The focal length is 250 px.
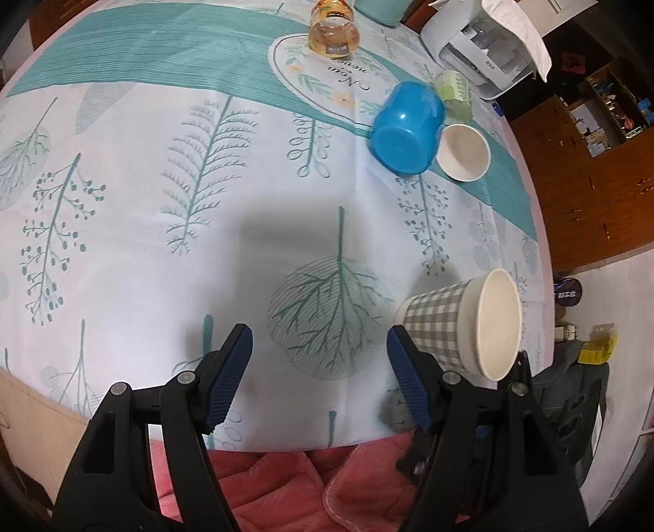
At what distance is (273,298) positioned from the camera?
164mm

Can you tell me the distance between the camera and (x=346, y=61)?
0.268 meters

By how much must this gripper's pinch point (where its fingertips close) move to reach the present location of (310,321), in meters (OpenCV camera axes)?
(-0.007, 0.009, 0.041)

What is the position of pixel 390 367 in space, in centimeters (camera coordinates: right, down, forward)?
(5.7, 8.9, 18.8)

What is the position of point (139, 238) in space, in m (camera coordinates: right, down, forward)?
(-0.120, -0.013, 0.134)

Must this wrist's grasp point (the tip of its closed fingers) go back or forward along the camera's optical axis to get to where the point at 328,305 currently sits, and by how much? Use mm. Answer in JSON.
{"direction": "forward", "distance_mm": 48}

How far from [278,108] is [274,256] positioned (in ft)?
0.464

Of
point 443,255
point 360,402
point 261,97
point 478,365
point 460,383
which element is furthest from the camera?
point 443,255

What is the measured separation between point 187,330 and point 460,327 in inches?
6.54

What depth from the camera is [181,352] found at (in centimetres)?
13.1

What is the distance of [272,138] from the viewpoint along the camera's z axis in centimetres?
19.1

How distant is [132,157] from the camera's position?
139 mm

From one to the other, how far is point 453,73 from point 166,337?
1.694 ft

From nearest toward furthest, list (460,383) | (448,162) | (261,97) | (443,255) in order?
(460,383) < (261,97) < (443,255) < (448,162)

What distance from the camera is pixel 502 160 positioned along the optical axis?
1.373ft

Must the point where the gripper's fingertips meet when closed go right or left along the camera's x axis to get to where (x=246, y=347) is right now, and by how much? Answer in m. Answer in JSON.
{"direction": "left", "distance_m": 0.034}

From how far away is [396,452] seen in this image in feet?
0.765

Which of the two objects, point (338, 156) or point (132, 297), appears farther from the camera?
point (338, 156)

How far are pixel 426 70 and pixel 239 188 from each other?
0.487 metres

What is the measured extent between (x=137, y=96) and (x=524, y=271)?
591mm

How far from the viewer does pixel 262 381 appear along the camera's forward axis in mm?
148

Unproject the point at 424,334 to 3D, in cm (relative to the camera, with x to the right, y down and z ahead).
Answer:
(7.4, 5.4, 16.3)

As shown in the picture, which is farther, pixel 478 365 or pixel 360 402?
pixel 360 402

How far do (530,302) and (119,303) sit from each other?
21.98 inches

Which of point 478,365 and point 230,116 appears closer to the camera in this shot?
point 478,365

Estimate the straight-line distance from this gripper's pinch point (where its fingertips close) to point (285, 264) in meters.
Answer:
0.057

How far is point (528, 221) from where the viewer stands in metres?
0.407
